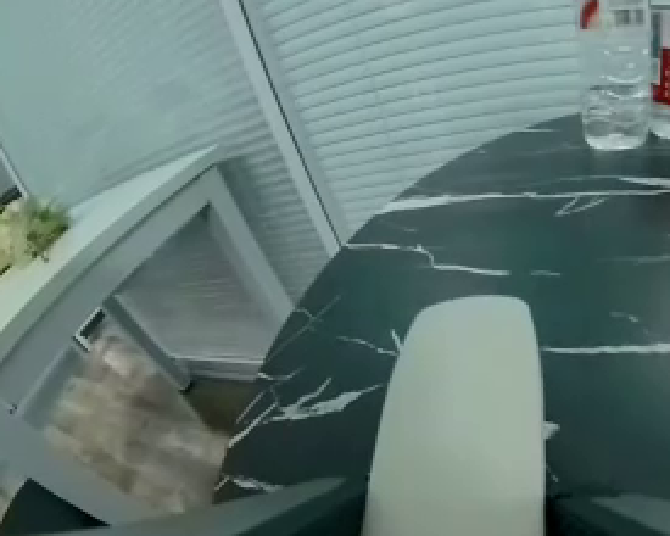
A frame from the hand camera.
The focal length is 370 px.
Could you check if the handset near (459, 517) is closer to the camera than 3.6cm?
no
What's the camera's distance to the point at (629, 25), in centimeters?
~19.8cm
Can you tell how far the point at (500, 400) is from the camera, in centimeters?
~9.3cm
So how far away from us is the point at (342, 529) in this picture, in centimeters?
~8.0cm
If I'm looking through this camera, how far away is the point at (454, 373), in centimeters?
~10.3cm
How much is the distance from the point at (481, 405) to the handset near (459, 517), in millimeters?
~32mm
